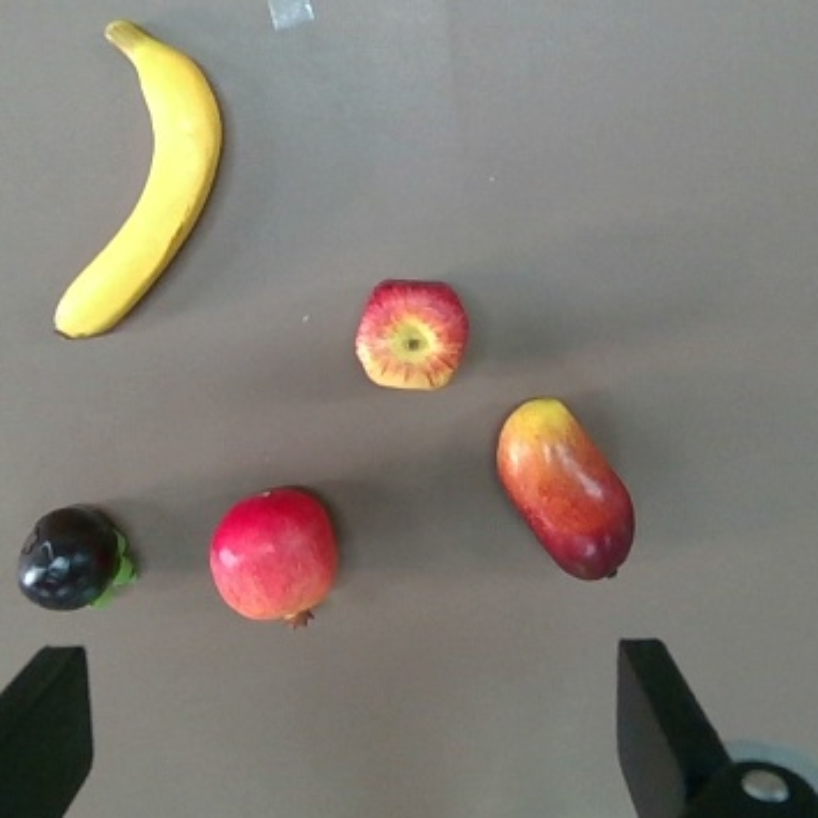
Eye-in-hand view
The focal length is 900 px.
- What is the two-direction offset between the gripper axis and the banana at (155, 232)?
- 5.6 inches left and 3.3 inches up
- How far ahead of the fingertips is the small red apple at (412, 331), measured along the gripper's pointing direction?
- 13.6 inches
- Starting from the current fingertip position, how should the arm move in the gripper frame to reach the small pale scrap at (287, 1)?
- 2.6 inches left, 8.6 inches up and 15.0 inches forward
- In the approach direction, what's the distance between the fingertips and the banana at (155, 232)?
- 14.4 inches
